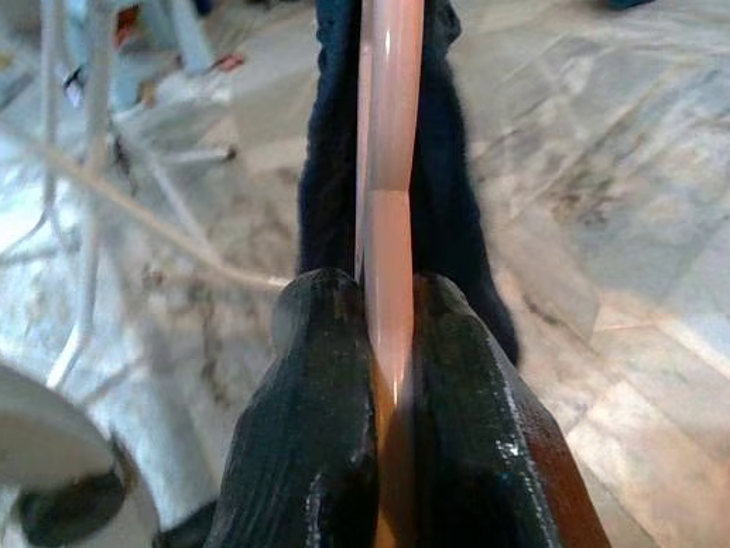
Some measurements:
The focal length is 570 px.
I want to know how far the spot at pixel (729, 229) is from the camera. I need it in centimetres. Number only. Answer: 110.4
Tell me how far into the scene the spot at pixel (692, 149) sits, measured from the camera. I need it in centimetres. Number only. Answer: 127.0
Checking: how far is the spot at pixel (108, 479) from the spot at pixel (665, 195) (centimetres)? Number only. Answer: 113.2
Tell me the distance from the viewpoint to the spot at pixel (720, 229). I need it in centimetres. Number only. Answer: 110.5
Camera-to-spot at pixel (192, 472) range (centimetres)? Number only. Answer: 84.1
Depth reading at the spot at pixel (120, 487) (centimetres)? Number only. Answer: 47.8
